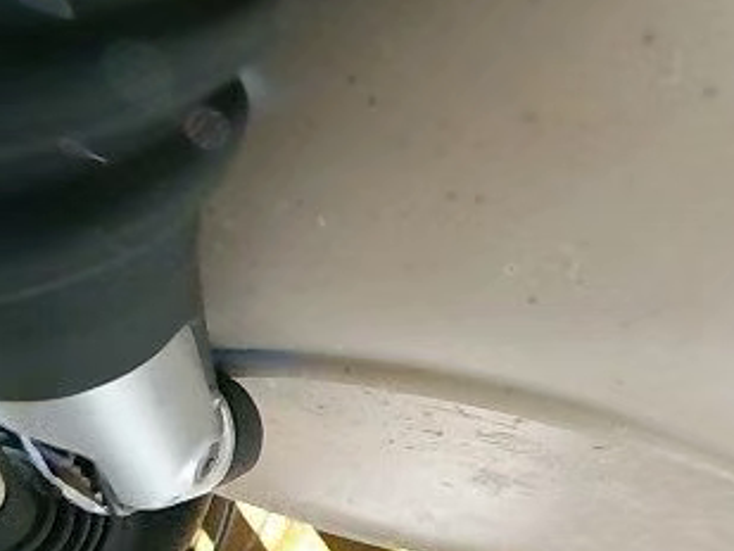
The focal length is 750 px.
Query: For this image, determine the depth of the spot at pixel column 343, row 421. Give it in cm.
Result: Its depth is about 23.5cm.
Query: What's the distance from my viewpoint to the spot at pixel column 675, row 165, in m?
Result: Depth: 0.118m.
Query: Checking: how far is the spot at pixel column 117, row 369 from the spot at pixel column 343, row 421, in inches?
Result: I'd say 4.2in.
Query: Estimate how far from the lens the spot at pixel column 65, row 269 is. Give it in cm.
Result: 7.9cm.
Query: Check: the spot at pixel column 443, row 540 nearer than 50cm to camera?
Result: Yes
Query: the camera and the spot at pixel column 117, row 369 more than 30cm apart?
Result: No
